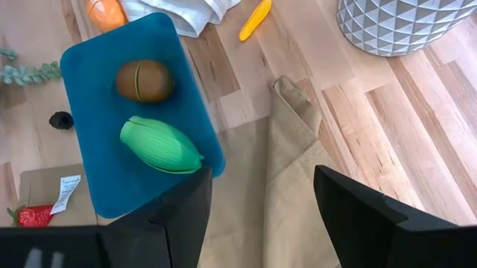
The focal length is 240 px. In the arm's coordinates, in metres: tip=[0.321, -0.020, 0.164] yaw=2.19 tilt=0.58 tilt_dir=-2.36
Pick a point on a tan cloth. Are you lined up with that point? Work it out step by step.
Tan cloth: at (267, 233)
Where the gripper would land: (268, 181)
Error right in the image ≈ -0.002 m
Error up in the image ≈ -0.054 m
Image right, in the arm's axes = (cos(yaw), sin(yaw)) = (cos(2.19), sin(2.19)) = (-0.580, 0.814)
Image up, in the arm's axes = (-sin(yaw), cos(yaw)) = (-0.814, -0.580)
Move = error right · image right + error up · image up = -0.002 · (-0.580, 0.814) + (-0.054) · (-0.814, -0.580) = (0.045, 0.030) m
New position = tip + move = (0.321, -0.020) + (0.045, 0.030) = (0.366, 0.010) m
Length of the move = √(0.045² + 0.030²) = 0.054 m
Lined up (within 0.02 m)? 0.054 ≥ 0.02, so no
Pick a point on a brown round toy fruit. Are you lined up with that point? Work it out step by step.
Brown round toy fruit: at (144, 81)
Where the gripper would land: (268, 181)
Error right in the image ≈ -0.129 m
Error up in the image ≈ 0.103 m
Image right, in the arm's axes = (cos(yaw), sin(yaw)) = (cos(2.19), sin(2.19)) = (-0.580, 0.814)
Image up, in the arm's axes = (-sin(yaw), cos(yaw)) = (-0.814, -0.580)
Move = error right · image right + error up · image up = -0.129 · (-0.580, 0.814) + 0.103 · (-0.814, -0.580) = (-0.009, -0.165) m
New position = tip + move = (0.321, -0.020) + (-0.009, -0.165) = (0.312, -0.185) m
Length of the move = √((-0.009)² + (-0.165)²) = 0.165 m
Lined up (within 0.02 m)? 0.165 ≥ 0.02, so no
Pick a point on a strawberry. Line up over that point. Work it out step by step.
Strawberry: at (30, 216)
Where the gripper would land: (268, 181)
Error right in the image ≈ -0.262 m
Error up in the image ≈ -0.040 m
Image right, in the arm's axes = (cos(yaw), sin(yaw)) = (cos(2.19), sin(2.19)) = (-0.580, 0.814)
Image up, in the arm's axes = (-sin(yaw), cos(yaw)) = (-0.814, -0.580)
Move = error right · image right + error up · image up = -0.262 · (-0.580, 0.814) + (-0.040) · (-0.814, -0.580) = (0.185, -0.190) m
New position = tip + move = (0.321, -0.020) + (0.185, -0.190) = (0.506, -0.210) m
Length of the move = √(0.185² + (-0.190)²) = 0.265 m
Lined up before moving (within 0.02 m)? 0.265 ≥ 0.02, so no
